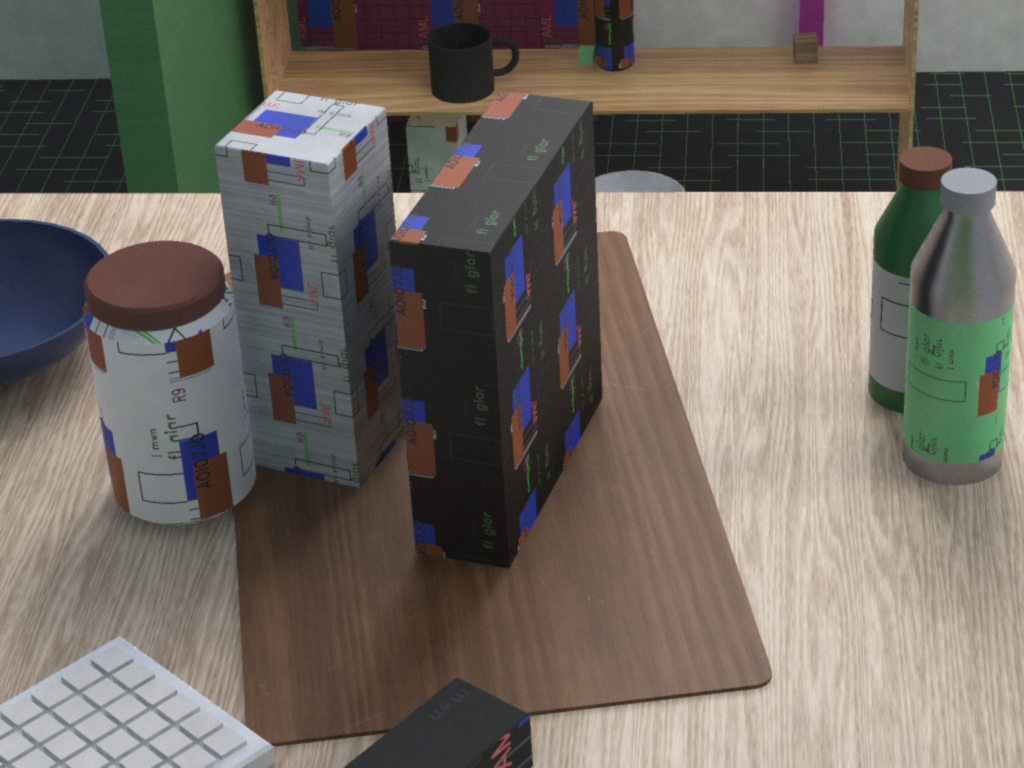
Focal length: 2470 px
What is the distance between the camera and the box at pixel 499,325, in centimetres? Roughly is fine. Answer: 129 cm
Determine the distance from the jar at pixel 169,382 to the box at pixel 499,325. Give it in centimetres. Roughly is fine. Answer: 20 cm
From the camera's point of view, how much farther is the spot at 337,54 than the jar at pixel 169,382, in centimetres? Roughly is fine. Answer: 210 cm
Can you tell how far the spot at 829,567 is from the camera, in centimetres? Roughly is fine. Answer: 136 cm
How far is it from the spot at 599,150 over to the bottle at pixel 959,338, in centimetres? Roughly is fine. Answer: 235 cm
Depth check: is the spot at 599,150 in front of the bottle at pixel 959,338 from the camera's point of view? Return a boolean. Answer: False
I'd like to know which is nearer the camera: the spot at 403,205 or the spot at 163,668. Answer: The spot at 163,668
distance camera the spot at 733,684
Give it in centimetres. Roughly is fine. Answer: 128 cm
